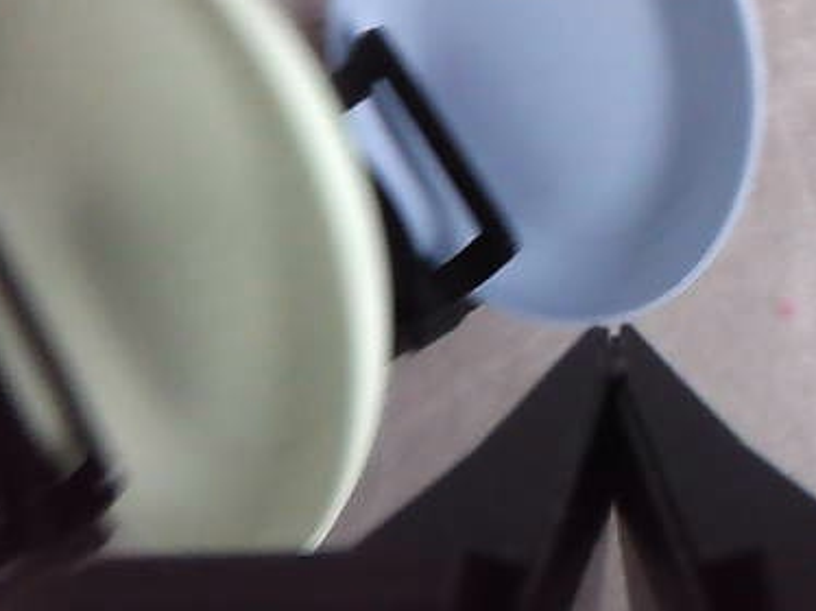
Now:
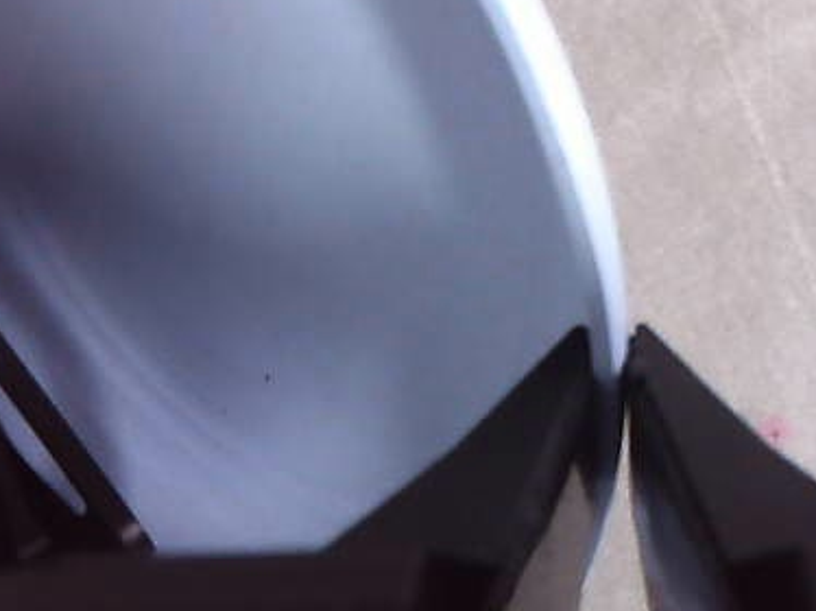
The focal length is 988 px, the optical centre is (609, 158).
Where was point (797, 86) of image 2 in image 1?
[811, 111]
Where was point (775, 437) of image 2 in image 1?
[787, 312]
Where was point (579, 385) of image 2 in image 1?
on the gripper
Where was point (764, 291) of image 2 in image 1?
[785, 228]
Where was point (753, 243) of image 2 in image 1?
[780, 200]
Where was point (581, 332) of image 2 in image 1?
on the gripper
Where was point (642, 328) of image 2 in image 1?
on the gripper
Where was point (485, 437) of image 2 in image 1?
on the gripper
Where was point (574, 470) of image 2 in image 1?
on the gripper
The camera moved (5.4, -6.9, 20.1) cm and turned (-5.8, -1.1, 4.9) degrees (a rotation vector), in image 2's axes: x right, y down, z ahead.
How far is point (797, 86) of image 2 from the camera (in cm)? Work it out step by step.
Match in image 1: (811, 111)
Lens distortion: small
With the camera's turn undone = (811, 111) rotated by (5.8, 1.1, -4.9) degrees = (824, -9)
Disparity in y = -9 - 86 = -95 px
Pixels from centre = -9 - 158 = -167 px
Depth = (focal length * move down - pixels from centre * move ahead) / disparity = (988 * (-6.9) - (-167) * 20.1) / (-95) = (-6817.2 - (-3356.7)) / (-95) = -3460.5 / (-95) = 36.4 cm
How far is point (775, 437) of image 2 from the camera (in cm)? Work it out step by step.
Match in image 1: (787, 312)
Lens distortion: small
With the camera's turn undone = (787, 312) rotated by (5.8, 1.1, -4.9) degrees = (813, 195)
Disparity in y = 195 - 437 = -242 px
Pixels from centre = 195 - 158 = 37 px
Depth = (focal length * move down - pixels from centre * move ahead) / disparity = (988 * (-6.9) - 37 * 20.1) / (-242) = (-6817.2 - 743.7) / (-242) = -7560.9 / (-242) = 31.2 cm
